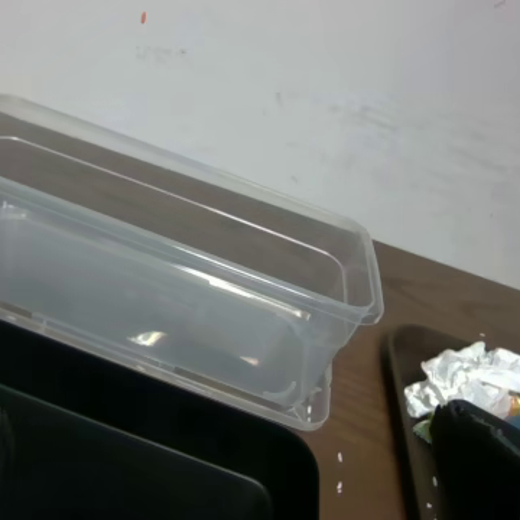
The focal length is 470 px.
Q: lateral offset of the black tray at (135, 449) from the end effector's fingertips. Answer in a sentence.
The left/right gap between the gripper fingers and the black tray at (135, 449) measures 5 centimeters to the left.
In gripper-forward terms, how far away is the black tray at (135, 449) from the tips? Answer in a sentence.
Looking down the gripper's axis, the fingertips are behind the black tray at (135, 449) by 12 centimeters.
